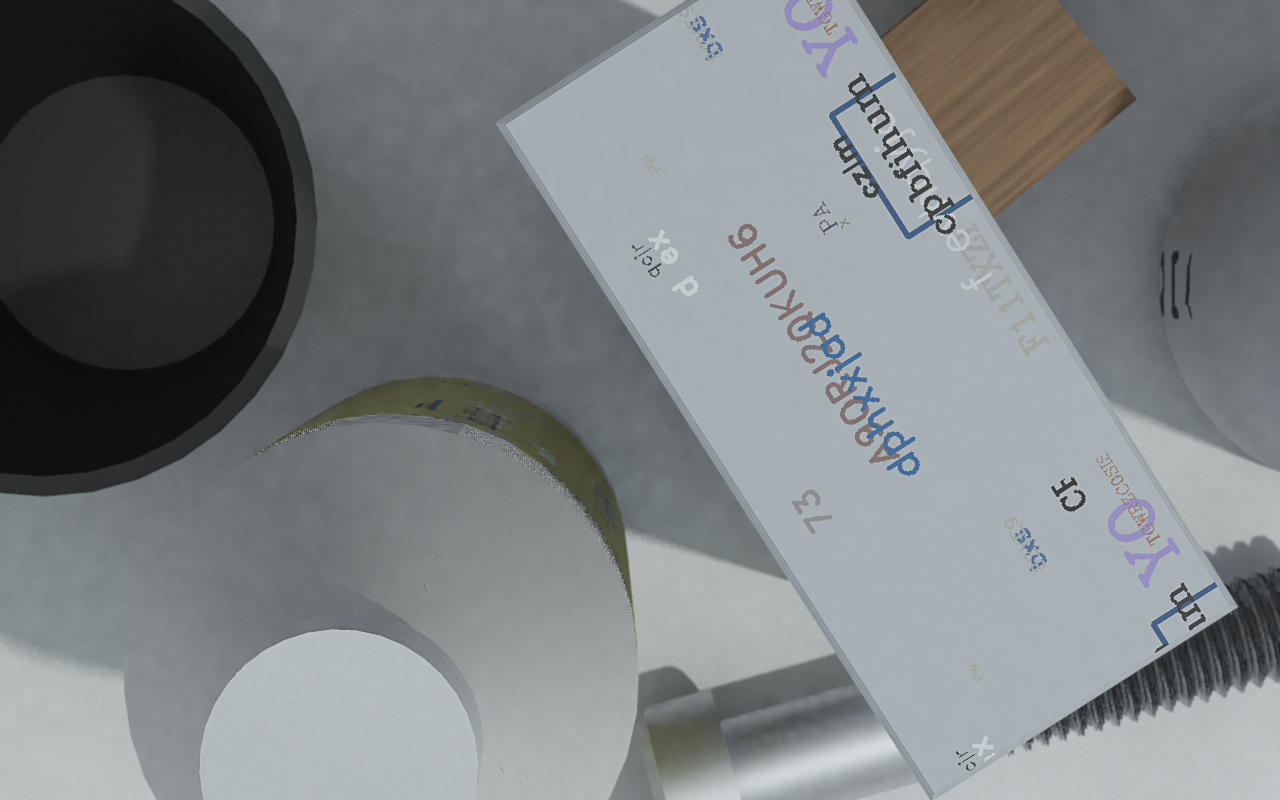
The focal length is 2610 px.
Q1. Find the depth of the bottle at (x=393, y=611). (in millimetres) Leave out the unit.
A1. 303

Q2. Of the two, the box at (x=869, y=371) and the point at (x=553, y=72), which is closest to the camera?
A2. box at (x=869, y=371)

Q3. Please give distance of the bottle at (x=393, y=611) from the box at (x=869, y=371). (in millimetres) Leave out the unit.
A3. 63

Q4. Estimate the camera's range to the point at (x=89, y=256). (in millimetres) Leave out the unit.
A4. 458

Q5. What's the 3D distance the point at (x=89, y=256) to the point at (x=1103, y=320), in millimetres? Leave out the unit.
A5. 180

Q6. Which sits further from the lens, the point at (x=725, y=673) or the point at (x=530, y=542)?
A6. point at (x=725, y=673)

